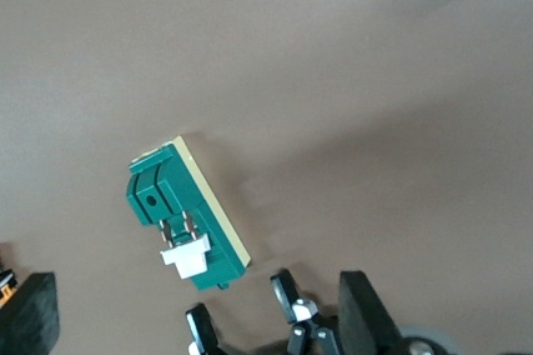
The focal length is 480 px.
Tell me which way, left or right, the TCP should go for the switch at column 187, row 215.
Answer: left
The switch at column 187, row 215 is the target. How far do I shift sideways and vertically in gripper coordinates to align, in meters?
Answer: 0.019 meters to the left / 0.042 meters down
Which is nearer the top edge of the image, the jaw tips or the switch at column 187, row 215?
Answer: the switch at column 187, row 215
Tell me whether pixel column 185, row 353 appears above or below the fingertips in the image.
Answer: below
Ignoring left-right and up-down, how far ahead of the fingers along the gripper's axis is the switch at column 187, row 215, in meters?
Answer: around 0.198 meters
